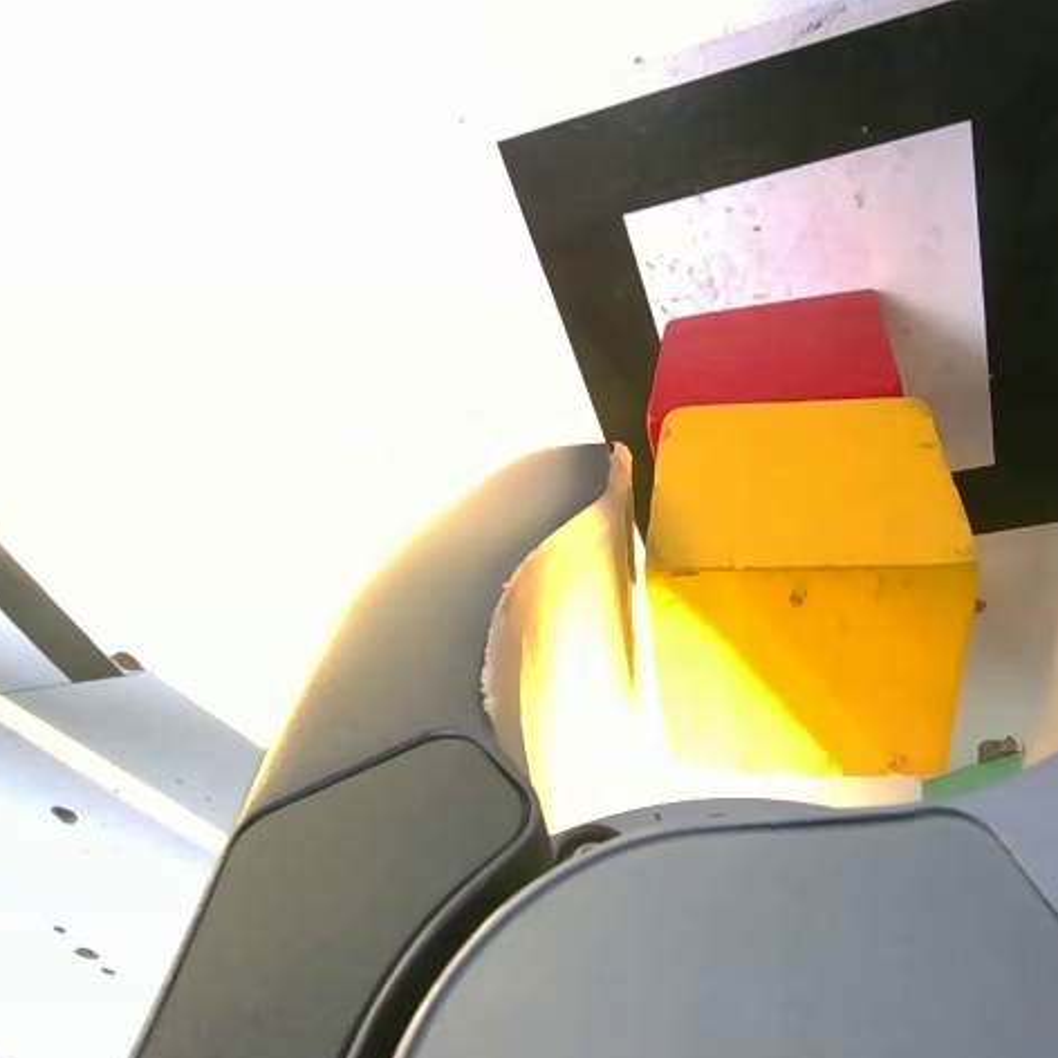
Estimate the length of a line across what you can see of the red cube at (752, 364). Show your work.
Real size ≈ 4.1 cm
Endpoints: (653, 386), (887, 336)
Size in pixels = √((887 - 653)² + (386 - 336)²) = 239 px
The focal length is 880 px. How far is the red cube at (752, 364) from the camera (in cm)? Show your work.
Depth = focal length × real size / size in pixels = 880 × 4.1 / 239 = 15.1 cm
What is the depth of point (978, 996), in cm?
4.9
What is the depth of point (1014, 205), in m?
0.151
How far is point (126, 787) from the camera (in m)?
0.302
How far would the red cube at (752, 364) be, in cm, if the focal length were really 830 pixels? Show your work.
Depth = focal length × real size / size in pixels = 830 × 4.1 / 239 = 14.2 cm
